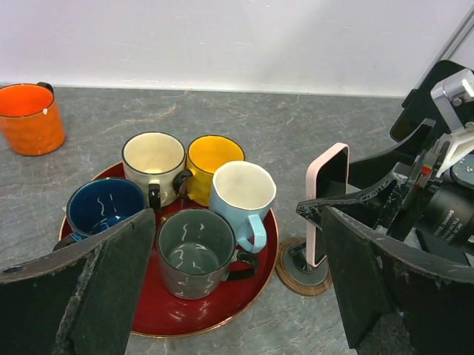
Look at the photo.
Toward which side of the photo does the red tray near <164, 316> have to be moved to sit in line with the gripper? right
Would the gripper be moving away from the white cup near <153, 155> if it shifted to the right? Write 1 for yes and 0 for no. 1
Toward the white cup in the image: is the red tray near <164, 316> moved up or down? up
